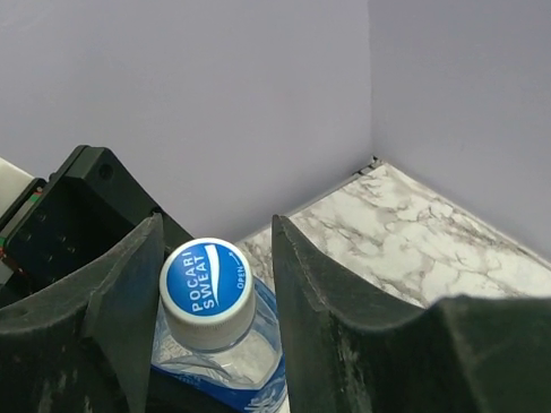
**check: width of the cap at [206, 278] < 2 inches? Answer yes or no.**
yes

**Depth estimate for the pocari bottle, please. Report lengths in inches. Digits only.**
5.3

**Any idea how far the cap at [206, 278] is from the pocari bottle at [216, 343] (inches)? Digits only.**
0.8

